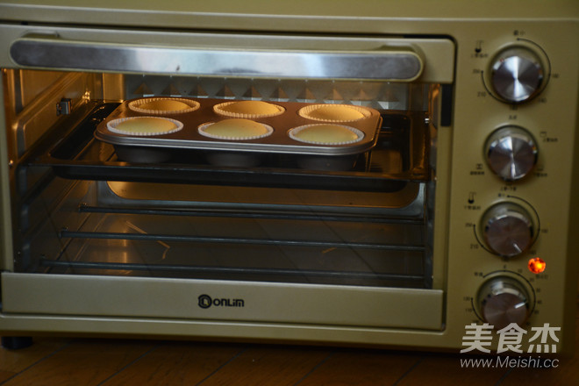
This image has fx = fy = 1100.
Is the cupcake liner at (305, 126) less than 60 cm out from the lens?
no

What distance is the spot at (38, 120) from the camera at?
about 99.5 cm

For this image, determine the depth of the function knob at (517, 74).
about 89.1 cm

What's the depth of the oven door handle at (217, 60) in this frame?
about 90.0 cm

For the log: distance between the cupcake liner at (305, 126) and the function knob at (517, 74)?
about 21.7 cm

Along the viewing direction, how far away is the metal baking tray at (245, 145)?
about 98.9 cm

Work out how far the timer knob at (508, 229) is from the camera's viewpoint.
about 91.9 cm

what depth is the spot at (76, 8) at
about 92.2 cm

